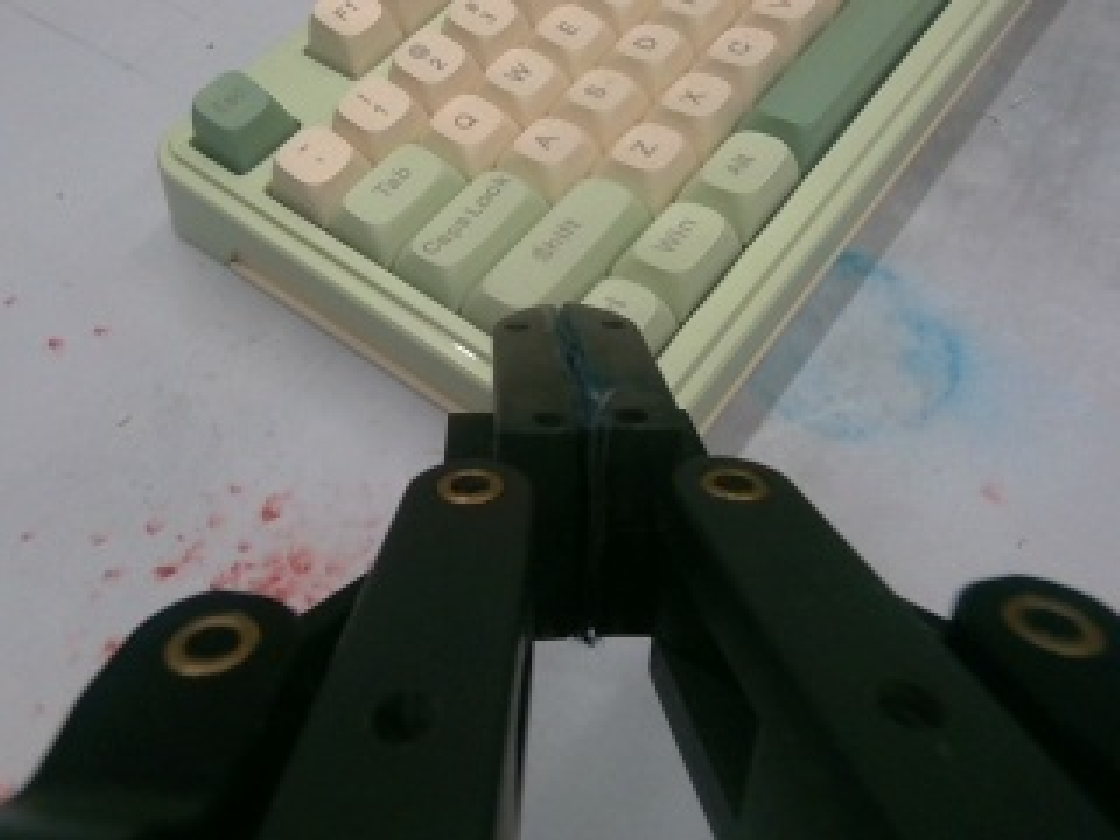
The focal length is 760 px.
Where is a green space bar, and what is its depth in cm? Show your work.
Pixel: (803, 113)
Opposite edges: (816, 42), (873, 89)
Size in pixels = sqrt((873 - 816)**2 + (89 - 42)**2) = 74 px
Actual size ~ 1.7 cm
Distance = focal length * actual size / size in pixels = 760 * 1.7 / 74 = 17.5 cm
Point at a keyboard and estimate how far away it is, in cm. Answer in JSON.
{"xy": [470, 162], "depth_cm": 16.5}
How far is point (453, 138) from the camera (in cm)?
16.5
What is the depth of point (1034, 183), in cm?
17.8
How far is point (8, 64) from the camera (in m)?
0.260
